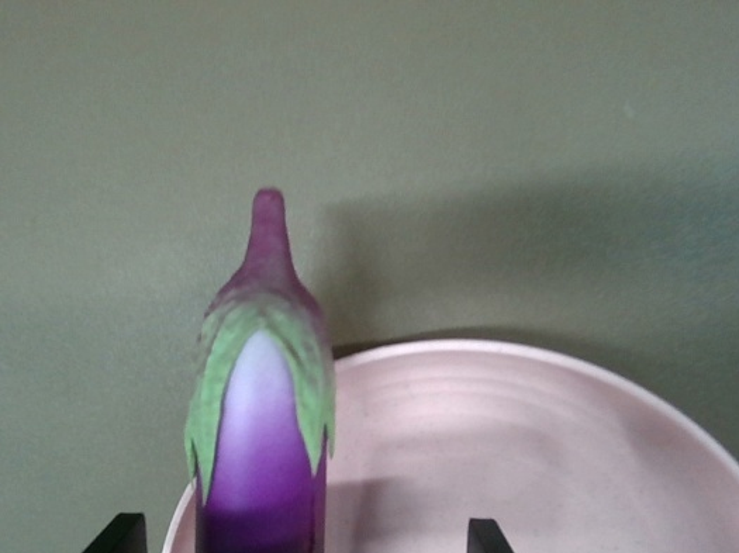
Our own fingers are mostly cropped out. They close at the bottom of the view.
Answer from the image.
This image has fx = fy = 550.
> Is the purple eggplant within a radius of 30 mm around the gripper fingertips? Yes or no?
no
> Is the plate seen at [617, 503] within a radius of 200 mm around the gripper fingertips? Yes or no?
yes
